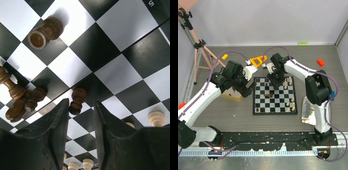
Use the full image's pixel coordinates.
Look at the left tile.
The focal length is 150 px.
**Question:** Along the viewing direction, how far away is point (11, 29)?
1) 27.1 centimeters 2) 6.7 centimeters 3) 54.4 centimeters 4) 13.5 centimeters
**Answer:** 4

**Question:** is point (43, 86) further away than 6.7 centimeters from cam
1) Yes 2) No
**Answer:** 1

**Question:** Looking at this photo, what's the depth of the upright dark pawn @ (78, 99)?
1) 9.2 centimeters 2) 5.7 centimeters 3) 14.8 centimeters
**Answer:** 3

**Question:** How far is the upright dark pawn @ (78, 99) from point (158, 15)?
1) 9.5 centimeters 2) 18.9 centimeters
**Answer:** 1

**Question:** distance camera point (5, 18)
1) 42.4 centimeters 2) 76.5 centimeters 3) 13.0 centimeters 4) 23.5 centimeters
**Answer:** 3

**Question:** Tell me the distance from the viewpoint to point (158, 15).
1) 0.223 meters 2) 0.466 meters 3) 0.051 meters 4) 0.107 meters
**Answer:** 4

